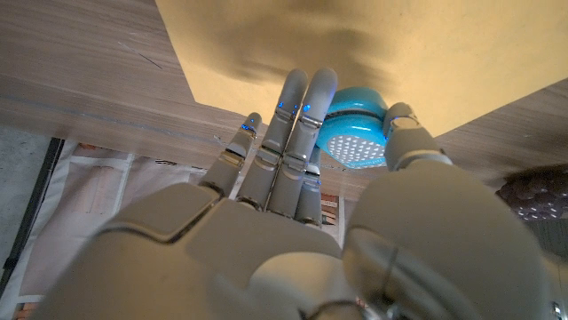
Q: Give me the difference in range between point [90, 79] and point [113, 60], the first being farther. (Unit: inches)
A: That's about 1.7in.
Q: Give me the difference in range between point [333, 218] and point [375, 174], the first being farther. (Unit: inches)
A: That's about 9.3in.
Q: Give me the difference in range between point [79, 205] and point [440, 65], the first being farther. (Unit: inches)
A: That's about 16.4in.
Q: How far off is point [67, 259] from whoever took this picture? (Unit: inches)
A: Around 21.3in.
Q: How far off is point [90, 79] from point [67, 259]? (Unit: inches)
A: Straight line: 22.1in.
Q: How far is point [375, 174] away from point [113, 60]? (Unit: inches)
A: Just about 17.4in.
